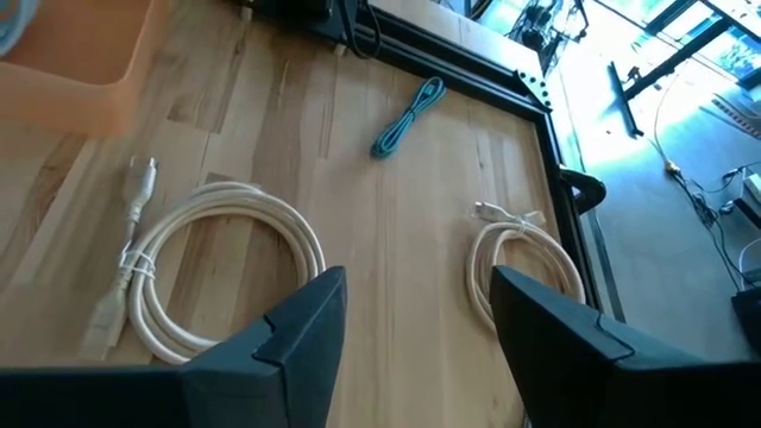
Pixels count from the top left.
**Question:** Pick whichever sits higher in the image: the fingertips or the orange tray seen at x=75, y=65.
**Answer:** In the image, the orange tray seen at x=75, y=65 appears higher than the fingertips.

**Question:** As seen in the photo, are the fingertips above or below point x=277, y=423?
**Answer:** In the photo, the fingertips are above point x=277, y=423.

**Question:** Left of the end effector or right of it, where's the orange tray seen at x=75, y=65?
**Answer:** left

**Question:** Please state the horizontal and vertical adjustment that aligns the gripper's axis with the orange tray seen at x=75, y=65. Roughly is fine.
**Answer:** It's 27cm to the left and 6cm up in the gripper's frame.

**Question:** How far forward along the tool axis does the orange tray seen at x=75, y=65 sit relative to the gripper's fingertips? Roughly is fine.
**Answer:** It's 24cm.

